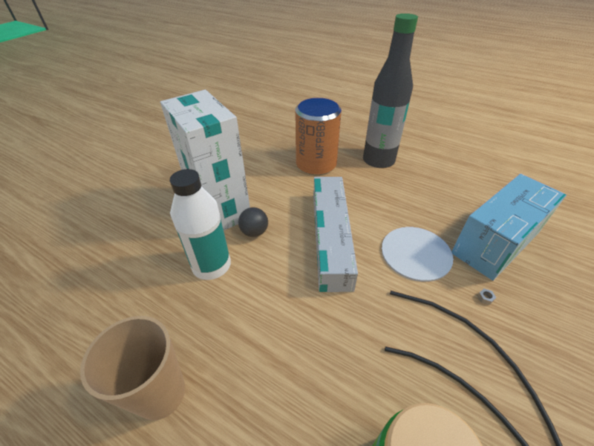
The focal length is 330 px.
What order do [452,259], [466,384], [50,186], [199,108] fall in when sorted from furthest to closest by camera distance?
[50,186] → [452,259] → [199,108] → [466,384]

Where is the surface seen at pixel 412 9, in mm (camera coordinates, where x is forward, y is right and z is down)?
(1372, 476, -880)

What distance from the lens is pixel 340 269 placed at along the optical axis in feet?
1.284

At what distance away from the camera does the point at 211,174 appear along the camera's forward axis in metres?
0.419

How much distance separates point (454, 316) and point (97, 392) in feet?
1.179

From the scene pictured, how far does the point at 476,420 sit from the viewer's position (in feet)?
1.030

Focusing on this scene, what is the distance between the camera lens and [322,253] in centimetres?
40.9

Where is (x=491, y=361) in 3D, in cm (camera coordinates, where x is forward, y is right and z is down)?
(35.2, 20.6, 14.7)

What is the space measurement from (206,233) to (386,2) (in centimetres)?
153.7

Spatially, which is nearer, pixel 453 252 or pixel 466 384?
pixel 466 384

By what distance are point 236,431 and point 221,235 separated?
0.204m

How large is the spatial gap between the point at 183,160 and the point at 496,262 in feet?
1.377

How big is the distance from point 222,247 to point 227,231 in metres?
0.083

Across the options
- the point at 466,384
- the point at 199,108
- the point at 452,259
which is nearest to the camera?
the point at 466,384

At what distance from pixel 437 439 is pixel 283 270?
0.847 feet

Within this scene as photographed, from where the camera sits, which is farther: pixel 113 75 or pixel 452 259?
pixel 113 75

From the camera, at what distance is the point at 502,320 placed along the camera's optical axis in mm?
386

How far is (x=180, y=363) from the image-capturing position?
0.355 m

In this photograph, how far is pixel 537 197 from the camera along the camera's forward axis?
1.404ft

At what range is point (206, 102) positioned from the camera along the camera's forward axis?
1.368 feet

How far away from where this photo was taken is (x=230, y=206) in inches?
18.50

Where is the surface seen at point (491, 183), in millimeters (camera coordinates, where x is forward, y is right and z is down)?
(562, 328, -66)

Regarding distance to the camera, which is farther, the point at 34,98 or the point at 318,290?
the point at 34,98
